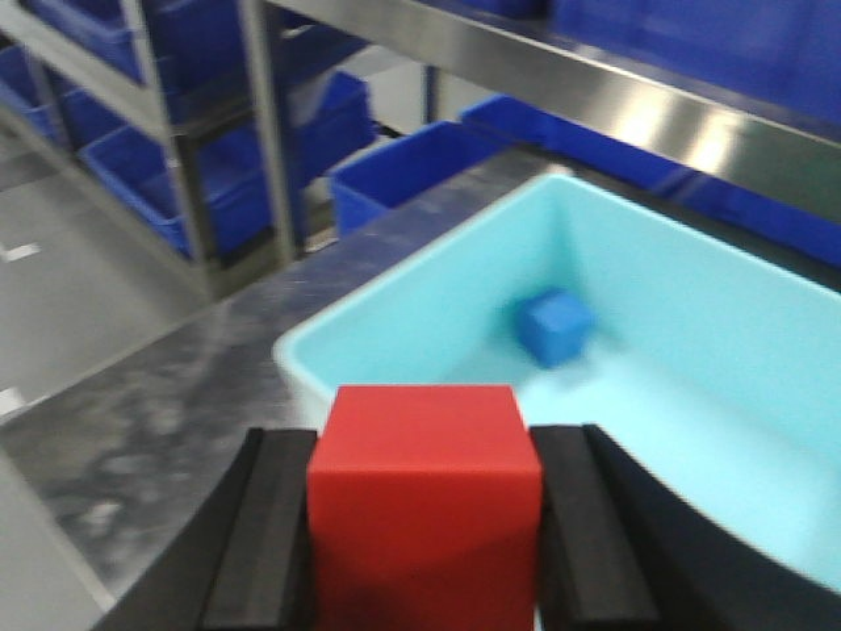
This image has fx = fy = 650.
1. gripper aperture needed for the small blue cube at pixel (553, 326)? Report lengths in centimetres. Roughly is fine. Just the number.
5
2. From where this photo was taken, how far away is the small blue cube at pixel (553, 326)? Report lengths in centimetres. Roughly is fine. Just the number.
42
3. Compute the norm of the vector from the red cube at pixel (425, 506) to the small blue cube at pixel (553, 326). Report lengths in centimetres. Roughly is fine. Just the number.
34
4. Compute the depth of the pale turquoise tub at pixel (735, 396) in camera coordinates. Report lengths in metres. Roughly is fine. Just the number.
0.41
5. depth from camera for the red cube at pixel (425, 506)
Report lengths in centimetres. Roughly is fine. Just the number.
9
